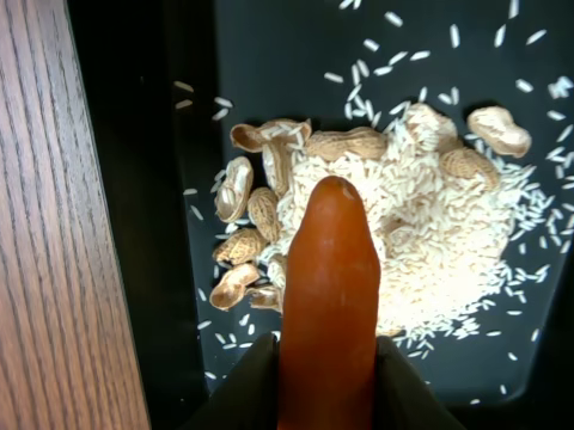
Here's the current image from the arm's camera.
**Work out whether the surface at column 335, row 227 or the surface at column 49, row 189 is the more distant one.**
The surface at column 49, row 189

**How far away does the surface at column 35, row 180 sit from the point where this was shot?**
~16 centimetres

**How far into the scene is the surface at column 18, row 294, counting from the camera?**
~19 centimetres

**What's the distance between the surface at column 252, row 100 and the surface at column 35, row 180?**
~10 centimetres

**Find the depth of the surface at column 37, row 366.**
~20 centimetres

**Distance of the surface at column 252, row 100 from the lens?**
~14 centimetres

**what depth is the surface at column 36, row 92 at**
~15 centimetres

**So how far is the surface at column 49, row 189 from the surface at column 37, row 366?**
~10 centimetres

